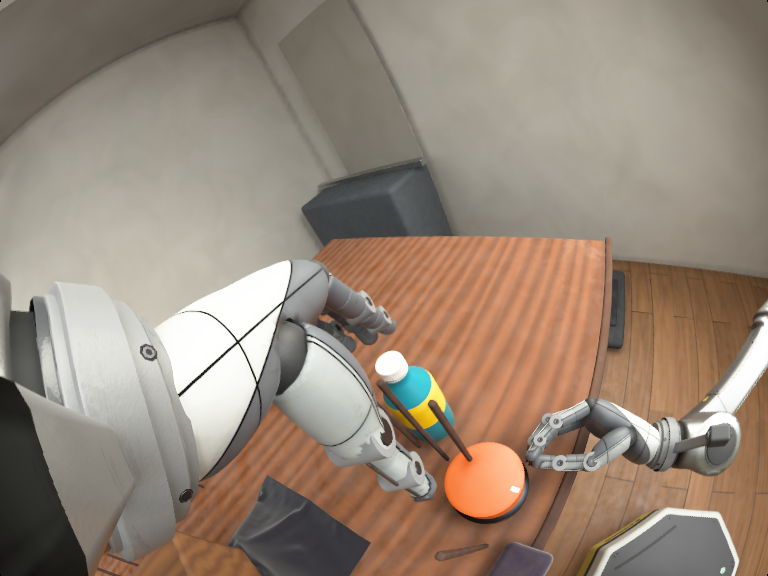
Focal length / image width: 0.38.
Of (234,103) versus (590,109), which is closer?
(590,109)

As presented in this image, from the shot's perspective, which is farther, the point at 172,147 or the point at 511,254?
the point at 172,147

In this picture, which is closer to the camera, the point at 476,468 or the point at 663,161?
the point at 476,468

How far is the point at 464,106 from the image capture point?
4.318ft

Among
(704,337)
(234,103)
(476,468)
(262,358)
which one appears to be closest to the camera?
(262,358)

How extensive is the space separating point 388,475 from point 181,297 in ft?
6.473

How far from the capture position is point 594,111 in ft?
3.038

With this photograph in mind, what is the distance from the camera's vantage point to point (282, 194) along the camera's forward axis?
2057 millimetres

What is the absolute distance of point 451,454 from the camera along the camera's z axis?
0.366m

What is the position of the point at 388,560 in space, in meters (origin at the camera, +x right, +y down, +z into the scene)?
(0.006, 0.371, 0.269)

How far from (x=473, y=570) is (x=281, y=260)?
2179 millimetres

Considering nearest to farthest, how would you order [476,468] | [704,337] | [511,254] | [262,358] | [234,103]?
[262,358], [476,468], [511,254], [704,337], [234,103]

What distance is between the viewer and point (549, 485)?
26.8 centimetres

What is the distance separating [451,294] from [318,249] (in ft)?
6.272

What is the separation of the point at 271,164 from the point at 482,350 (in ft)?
6.808

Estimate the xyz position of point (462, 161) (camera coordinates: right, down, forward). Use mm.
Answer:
(474, -764, 1587)

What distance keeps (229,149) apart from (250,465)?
1981 mm

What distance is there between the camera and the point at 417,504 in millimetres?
325

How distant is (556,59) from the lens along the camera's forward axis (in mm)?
857

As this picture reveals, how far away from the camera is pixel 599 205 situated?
1239 millimetres

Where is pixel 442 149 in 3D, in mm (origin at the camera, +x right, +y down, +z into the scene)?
(357, -846, 1601)

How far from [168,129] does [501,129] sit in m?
2.051

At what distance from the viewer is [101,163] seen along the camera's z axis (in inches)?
40.35
